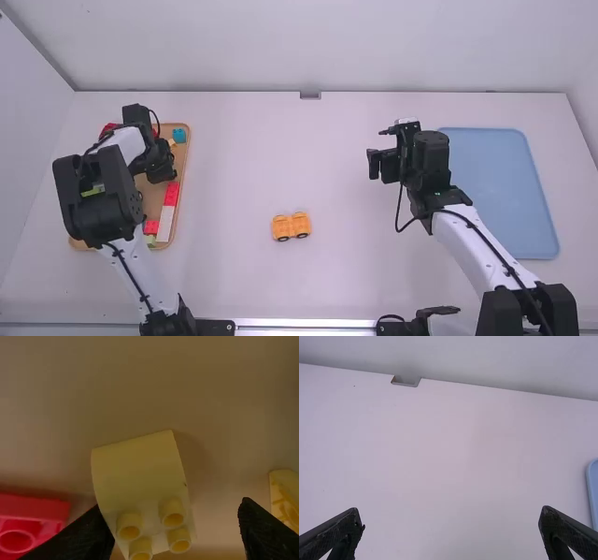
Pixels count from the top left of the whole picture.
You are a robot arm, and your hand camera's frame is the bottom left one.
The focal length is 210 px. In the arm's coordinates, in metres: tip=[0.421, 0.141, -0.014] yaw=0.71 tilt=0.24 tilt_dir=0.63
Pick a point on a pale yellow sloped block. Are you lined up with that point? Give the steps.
Pale yellow sloped block: pixel (139, 481)
Where the gripper would land: (175, 509)
Offset right in the picture ≈ -0.014 m
Offset up in the picture ≈ 0.028 m
Picture right, in the arm's axes = (cos(yaw), sin(yaw)) = (cos(0.71), sin(0.71)) = (0.758, 0.652)
Picture up, in the arm's axes = (-sin(yaw), cos(yaw)) = (-0.652, 0.758)
Move = offset right × picture right + offset up × picture up = -0.014 × (0.758, 0.652) + 0.028 × (-0.652, 0.758) = (-0.029, 0.012) m
Goal = tip + move = (0.421, 0.141) + (-0.029, 0.012) = (0.392, 0.153) m
Length of the move = √((-0.029)² + 0.012²) = 0.031 m
Lined up (within 0.02 m)? 0.031 ≥ 0.02, so no
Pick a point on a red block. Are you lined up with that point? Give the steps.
Red block: pixel (32, 520)
Where the gripper would land: (175, 509)
Offset right in the picture ≈ -0.055 m
Offset up in the picture ≈ 0.011 m (as if seen from straight overhead; perspective puts the point's pixel below the landing spot)
Picture right, in the arm's axes = (cos(yaw), sin(yaw)) = (cos(0.71), sin(0.71)) = (0.758, 0.652)
Picture up, in the arm's axes = (-sin(yaw), cos(yaw)) = (-0.652, 0.758)
Move = offset right × picture right + offset up × picture up = -0.055 × (0.758, 0.652) + 0.011 × (-0.652, 0.758) = (-0.049, -0.028) m
Goal = tip + move = (0.421, 0.141) + (-0.049, -0.028) = (0.372, 0.113) m
Length of the move = √((-0.049)² + (-0.028)²) = 0.056 m
Lined up (within 0.02 m)? 0.056 ≥ 0.02, so no
